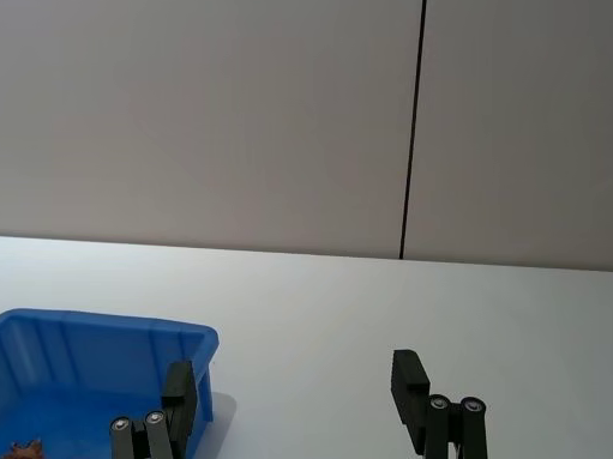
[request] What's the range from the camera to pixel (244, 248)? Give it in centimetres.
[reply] Roughly 61.5 centimetres.
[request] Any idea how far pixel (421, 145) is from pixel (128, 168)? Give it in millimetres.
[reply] Straight line: 354 millimetres.
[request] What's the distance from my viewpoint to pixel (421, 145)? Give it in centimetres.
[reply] 53.2 centimetres from the camera.
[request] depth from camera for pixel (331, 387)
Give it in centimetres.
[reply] 38.4 centimetres.
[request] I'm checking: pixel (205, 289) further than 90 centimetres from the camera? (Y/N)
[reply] N.
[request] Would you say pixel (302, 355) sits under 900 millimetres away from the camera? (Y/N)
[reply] Y.
